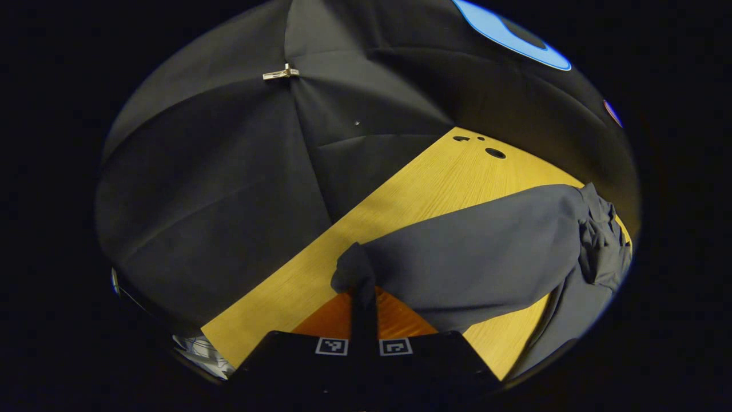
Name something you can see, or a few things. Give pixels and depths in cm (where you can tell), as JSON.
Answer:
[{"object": "tabletop", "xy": [494, 153], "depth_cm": 33.8}, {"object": "small clip", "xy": [280, 73]}, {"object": "table", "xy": [434, 183], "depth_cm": 27.9}]

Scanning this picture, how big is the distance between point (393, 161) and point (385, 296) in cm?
49.5

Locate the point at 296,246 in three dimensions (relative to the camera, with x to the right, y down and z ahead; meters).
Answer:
(-0.225, 0.134, 0.557)

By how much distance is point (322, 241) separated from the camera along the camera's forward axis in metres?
0.212

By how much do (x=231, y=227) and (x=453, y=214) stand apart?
503 mm

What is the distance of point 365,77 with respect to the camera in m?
0.373

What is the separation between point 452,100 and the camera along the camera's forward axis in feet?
1.237

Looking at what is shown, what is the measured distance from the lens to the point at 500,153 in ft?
1.100

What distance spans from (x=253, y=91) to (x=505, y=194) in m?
0.572

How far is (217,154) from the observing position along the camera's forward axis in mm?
301

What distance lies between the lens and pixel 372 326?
0.281ft

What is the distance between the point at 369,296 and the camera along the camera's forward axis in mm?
125

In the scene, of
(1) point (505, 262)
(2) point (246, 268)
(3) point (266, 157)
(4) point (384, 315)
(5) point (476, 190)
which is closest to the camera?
(4) point (384, 315)

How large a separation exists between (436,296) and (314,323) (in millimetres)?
118

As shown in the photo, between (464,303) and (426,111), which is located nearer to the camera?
(464,303)

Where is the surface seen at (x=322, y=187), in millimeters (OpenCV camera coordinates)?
(-131, -80, 539)

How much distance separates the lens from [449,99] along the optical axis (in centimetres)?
37.8
